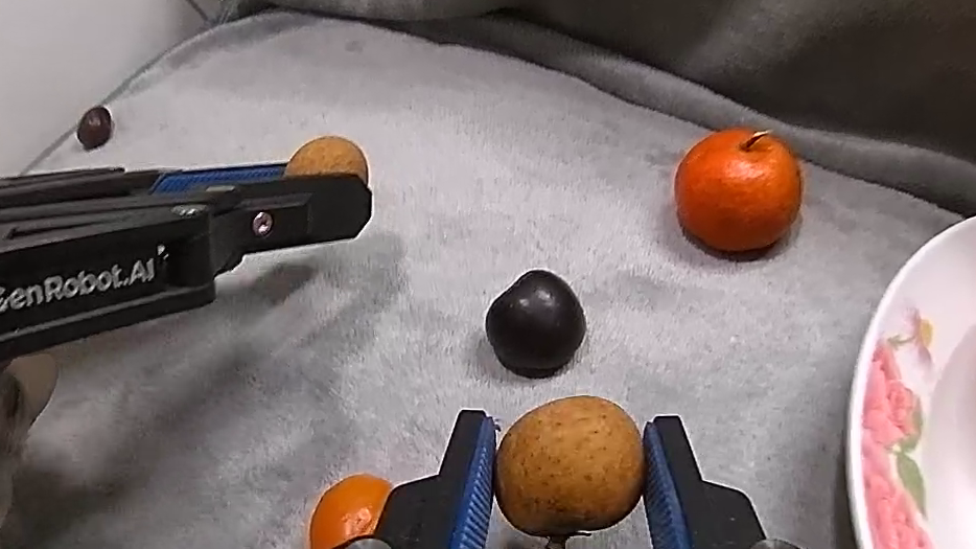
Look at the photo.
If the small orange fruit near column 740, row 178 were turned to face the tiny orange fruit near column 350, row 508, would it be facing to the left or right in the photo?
left
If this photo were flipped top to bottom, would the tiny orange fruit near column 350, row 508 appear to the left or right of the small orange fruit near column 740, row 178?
left
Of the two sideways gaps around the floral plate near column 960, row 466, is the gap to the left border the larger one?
yes
